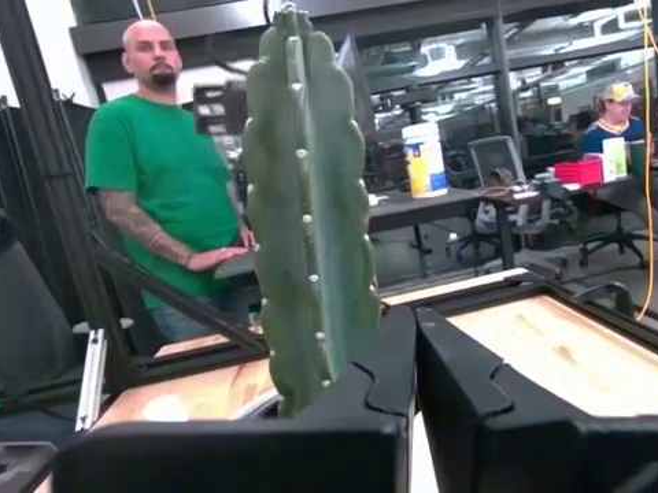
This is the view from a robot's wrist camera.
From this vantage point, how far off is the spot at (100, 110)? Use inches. ~60.6 inches
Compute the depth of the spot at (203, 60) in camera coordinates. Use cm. ~358.4 centimetres
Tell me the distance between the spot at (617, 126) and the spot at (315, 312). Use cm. ~302.5 centimetres
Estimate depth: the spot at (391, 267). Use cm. ~388.6 centimetres
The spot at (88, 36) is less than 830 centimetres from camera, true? Yes
